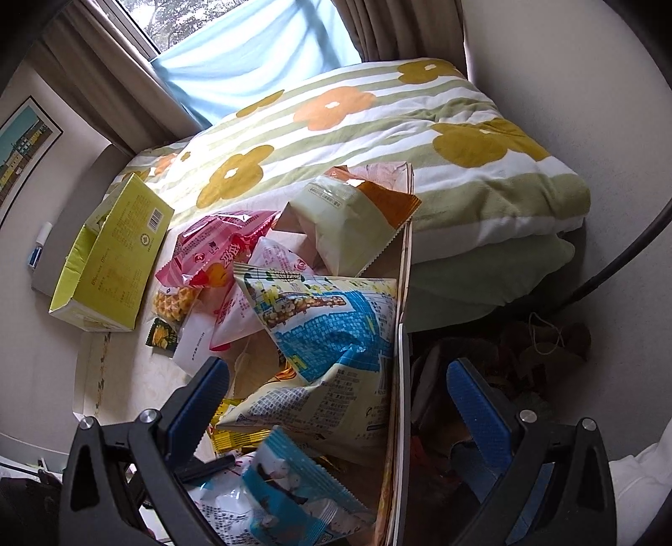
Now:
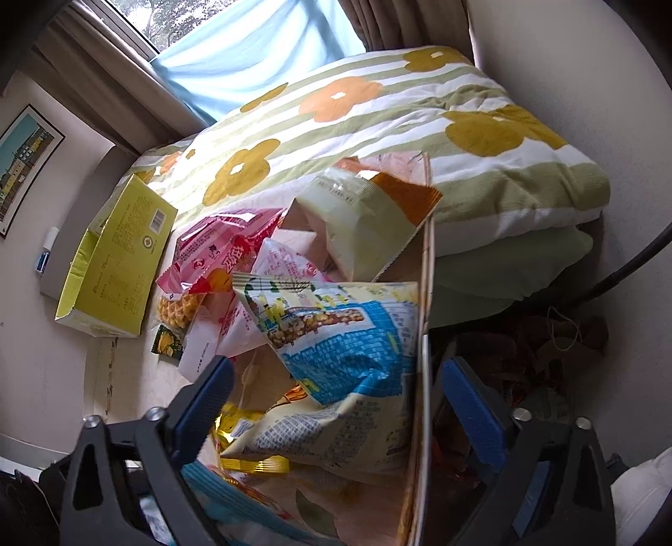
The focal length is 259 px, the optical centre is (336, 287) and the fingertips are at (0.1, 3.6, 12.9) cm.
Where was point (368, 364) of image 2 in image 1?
[348, 340]
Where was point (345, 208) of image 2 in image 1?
[334, 211]
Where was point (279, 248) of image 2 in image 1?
[274, 246]
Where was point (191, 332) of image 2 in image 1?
[187, 324]
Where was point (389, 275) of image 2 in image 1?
[370, 272]
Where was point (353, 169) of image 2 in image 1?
[342, 177]
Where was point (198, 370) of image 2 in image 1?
[192, 358]
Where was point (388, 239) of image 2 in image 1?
[370, 240]
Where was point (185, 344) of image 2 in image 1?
[180, 336]
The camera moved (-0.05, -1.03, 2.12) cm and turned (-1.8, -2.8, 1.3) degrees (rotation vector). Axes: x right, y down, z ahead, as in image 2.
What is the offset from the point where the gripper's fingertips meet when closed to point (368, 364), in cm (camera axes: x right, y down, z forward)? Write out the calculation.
Match in image 1: (348, 340)
Lens distortion: small
With the camera's turn undone = (348, 340) rotated by (1.8, 2.8, -1.3) degrees = (362, 331)
Shift in y = 331 - 364 = -33 px
Pixels from centre = 331 - 287 = 44 px
Depth = (focal length × move down - pixels from centre × move ahead) / shift = (259 × (-1.03) - 44 × 2.12) / (-33) = (-266.77 - 93.28) / (-33) = -360.05 / (-33) = 10.9 cm
Right of the camera ≈ 1.4 cm
Down from the camera ≈ 3.4 cm
Offset = (right, down, depth) - fingertips = (1.4, 3.4, 10.9) - (0.1, 3.6, 12.9) = (1.3, -0.2, -2.0) cm
If I closed now, would that point be between the fingertips? yes
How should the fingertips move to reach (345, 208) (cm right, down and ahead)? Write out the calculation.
Match in image 1: (334, 211)
Lens distortion: small
With the camera's turn undone = (334, 211) rotated by (1.8, 2.8, -1.3) degrees = (345, 202)
Shift in y = 202 - 208 = -6 px, too small to triangulate
Depth ≈ 17.0 cm
Right of the camera ≈ 0.7 cm
Down from the camera ≈ -5.4 cm
Offset = (right, down, depth) - fingertips = (0.7, -5.4, 17.0) - (0.1, 3.6, 12.9) = (0.6, -9.0, 4.1) cm
If I closed now, would that point be between the fingertips? no
